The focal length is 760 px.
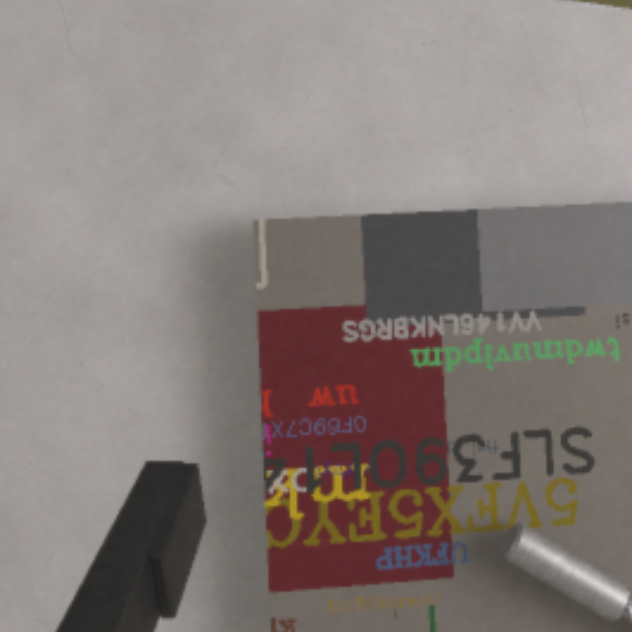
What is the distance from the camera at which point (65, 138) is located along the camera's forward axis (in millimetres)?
233

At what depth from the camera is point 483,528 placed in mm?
226

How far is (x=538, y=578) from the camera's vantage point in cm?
21.9

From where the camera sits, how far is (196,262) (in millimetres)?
235

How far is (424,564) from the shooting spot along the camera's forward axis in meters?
0.228

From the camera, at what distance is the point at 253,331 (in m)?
0.236

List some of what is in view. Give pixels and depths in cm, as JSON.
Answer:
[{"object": "book", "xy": [564, 435], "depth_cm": 22.2}]

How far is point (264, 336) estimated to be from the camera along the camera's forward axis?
0.224 meters

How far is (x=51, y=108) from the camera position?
233 millimetres
